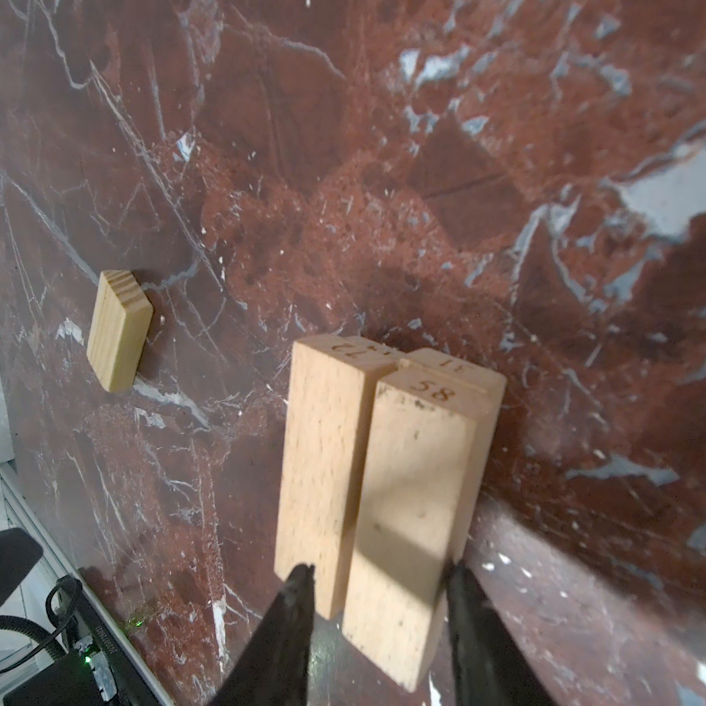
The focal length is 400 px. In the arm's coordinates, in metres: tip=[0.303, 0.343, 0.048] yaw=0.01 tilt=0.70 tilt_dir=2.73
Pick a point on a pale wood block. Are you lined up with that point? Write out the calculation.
Pale wood block: pixel (435, 413)
Spot straight below the gripper: (385, 567)
Gap right in the image ≈ 0.011 m
Gap up in the image ≈ 0.040 m
Image right, in the arm's axes = (cos(yaw), sin(yaw)) = (cos(0.01), sin(0.01)) = (1.000, 0.010)
Image up, in the arm's axes = (-sin(yaw), cos(yaw)) = (-0.010, 1.000)
Move = gap right × image right + gap up × image up = 0.011 × (1.000, 0.010) + 0.040 × (-0.010, 1.000) = (0.011, 0.040) m
Goal = tip + move = (0.303, 0.343) + (0.011, 0.040) = (0.314, 0.383) m
Length of the move = √(0.011² + 0.040²) = 0.041 m
Lined up (within 0.02 m)? 0.041 ≥ 0.02, so no
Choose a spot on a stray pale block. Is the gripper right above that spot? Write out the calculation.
Stray pale block: pixel (121, 315)
Spot straight below the gripper: (385, 567)
Gap right in the image ≈ -0.170 m
Gap up in the image ≈ 0.047 m
Image right, in the arm's axes = (cos(yaw), sin(yaw)) = (cos(0.01), sin(0.01)) = (1.000, 0.010)
Image up, in the arm's axes = (-sin(yaw), cos(yaw)) = (-0.010, 1.000)
Move = gap right × image right + gap up × image up = -0.170 × (1.000, 0.010) + 0.047 × (-0.010, 1.000) = (-0.170, 0.045) m
Goal = tip + move = (0.303, 0.343) + (-0.170, 0.045) = (0.133, 0.388) m
Length of the move = √((-0.170)² + 0.045²) = 0.176 m
Lined up (within 0.02 m)? 0.176 ≥ 0.02, so no
